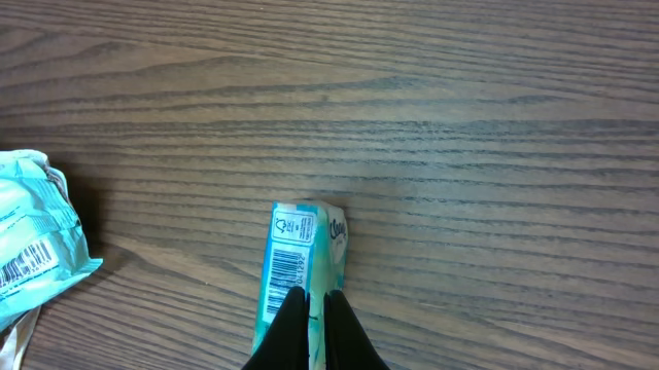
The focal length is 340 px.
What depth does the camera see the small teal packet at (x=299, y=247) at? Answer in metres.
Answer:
Around 0.13 meters.
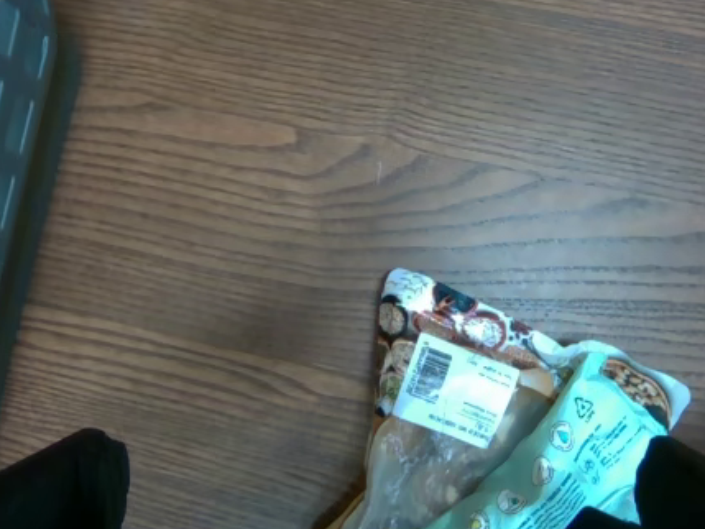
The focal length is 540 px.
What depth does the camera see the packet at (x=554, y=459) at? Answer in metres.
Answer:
Around 0.22 meters.
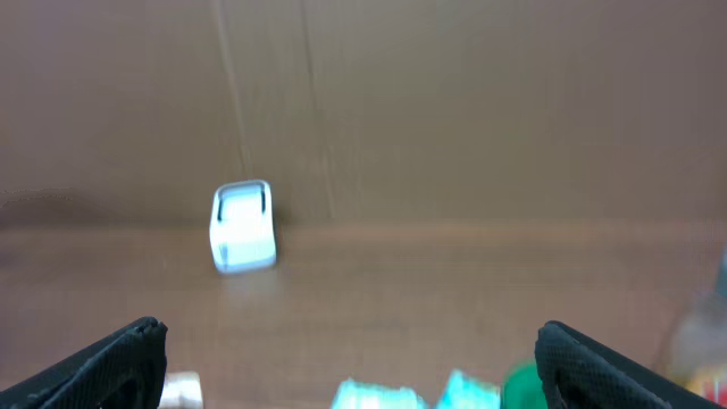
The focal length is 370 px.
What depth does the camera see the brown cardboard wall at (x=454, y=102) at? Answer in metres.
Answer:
Around 0.56 meters.
